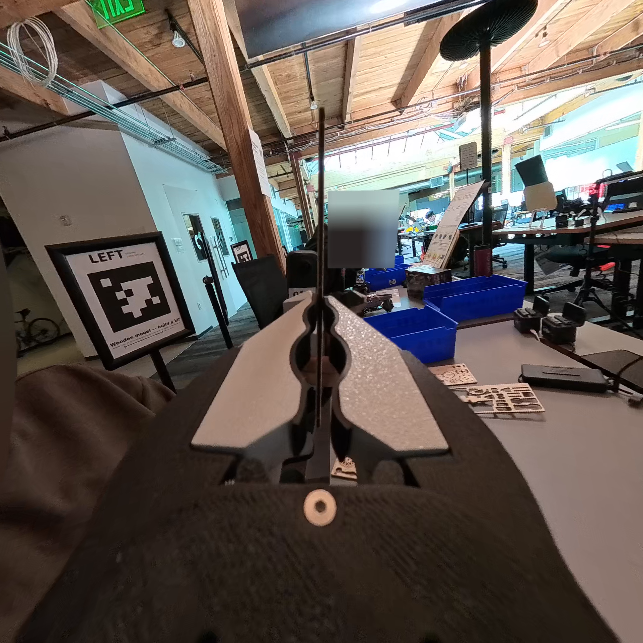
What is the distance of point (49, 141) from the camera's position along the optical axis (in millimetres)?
3395

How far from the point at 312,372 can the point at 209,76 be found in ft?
7.462

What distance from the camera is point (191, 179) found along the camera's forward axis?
496.5 centimetres

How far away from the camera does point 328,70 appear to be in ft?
13.377

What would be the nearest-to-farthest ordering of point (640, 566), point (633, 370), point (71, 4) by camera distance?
point (640, 566) → point (633, 370) → point (71, 4)

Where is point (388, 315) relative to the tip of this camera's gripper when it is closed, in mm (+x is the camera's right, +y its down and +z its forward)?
(224, -4, 751)

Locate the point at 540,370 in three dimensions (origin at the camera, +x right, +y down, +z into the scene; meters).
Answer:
(0.471, 0.106, 0.581)

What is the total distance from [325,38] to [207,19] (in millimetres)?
2305

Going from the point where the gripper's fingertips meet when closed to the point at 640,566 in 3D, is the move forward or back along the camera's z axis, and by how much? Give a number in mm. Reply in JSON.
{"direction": "forward", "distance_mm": 128}

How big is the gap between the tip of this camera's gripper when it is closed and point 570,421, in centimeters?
56.7

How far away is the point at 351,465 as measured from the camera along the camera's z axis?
47.7 cm

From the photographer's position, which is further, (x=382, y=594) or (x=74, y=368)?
(x=74, y=368)

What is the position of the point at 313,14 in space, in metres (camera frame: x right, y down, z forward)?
(-0.054, -2.000, 1.760)

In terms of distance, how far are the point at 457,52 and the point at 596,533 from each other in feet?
6.701

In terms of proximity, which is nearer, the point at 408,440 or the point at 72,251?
the point at 408,440

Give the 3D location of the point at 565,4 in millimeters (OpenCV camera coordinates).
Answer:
(3461, -4498, 3832)

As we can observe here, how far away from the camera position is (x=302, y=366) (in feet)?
0.346

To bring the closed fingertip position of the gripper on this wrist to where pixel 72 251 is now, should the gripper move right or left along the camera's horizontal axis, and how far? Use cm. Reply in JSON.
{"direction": "left", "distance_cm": 55.3}

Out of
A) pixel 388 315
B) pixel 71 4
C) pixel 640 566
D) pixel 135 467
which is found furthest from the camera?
pixel 71 4

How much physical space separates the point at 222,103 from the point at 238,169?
1.274 ft

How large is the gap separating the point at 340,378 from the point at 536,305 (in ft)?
3.168

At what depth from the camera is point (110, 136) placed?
3.435 metres

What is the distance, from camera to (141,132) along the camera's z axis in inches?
141.01

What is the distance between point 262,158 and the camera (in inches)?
78.60

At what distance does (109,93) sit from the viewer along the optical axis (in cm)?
332.6

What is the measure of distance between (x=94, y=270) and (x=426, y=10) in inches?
160.18

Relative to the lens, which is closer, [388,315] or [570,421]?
[570,421]
